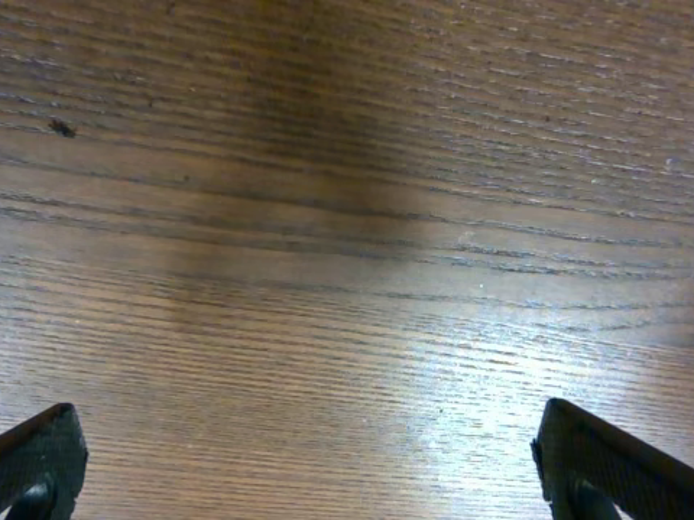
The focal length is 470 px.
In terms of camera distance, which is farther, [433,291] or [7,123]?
[433,291]

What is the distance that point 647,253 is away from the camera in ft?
0.43

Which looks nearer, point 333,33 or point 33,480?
point 33,480

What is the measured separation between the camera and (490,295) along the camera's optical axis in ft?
0.42

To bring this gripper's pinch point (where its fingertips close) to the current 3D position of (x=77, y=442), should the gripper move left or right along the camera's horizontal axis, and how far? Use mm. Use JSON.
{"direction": "left", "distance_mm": 46}

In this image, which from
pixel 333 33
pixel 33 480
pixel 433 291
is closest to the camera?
pixel 33 480

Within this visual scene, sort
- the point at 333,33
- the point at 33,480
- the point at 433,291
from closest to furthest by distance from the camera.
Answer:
the point at 33,480 → the point at 333,33 → the point at 433,291

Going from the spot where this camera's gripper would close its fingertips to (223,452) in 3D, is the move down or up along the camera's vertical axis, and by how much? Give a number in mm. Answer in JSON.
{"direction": "down", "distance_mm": 22}

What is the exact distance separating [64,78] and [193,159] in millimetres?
30

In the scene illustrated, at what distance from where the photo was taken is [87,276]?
107mm

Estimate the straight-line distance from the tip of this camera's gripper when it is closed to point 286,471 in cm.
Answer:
5.4

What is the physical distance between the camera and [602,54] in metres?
0.11

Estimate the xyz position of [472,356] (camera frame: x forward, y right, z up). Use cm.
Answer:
(13.4, 3.5, -2.7)

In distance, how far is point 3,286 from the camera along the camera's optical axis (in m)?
0.10

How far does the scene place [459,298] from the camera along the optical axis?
0.13 m

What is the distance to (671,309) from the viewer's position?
0.14 m

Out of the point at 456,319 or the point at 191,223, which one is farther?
the point at 456,319

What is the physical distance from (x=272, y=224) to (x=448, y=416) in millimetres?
79

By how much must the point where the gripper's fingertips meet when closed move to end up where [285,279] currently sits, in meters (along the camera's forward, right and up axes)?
(0.021, -0.008, 0.029)

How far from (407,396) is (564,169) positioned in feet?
0.24

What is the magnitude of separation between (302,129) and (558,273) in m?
0.08

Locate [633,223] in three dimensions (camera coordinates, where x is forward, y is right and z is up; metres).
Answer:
(0.127, 0.075, 0.010)

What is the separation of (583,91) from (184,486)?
0.488 ft

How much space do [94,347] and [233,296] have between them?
3.8 cm

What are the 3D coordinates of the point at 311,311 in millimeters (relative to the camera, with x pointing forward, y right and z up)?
(120, -9, -13)

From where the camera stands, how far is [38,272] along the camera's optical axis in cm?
10.5

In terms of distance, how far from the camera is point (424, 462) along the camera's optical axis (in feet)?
0.48
